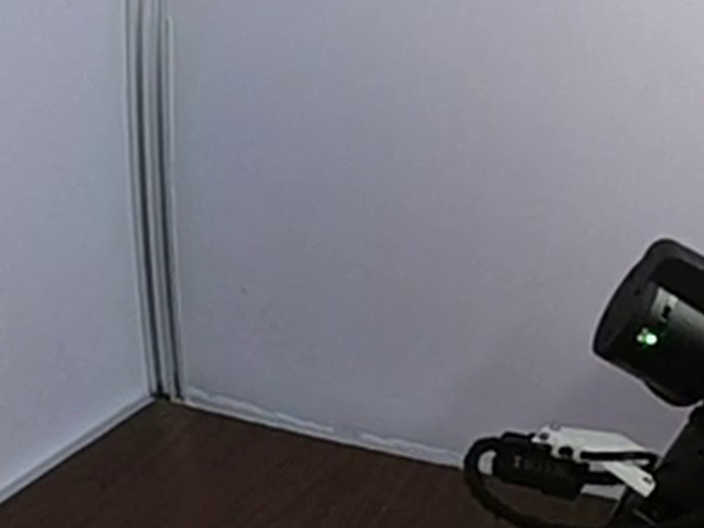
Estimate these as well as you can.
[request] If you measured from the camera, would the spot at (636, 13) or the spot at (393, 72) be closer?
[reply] The spot at (636, 13).
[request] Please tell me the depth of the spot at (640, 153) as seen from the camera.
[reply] About 64 cm.
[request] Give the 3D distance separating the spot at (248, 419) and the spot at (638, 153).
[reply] About 46 cm.
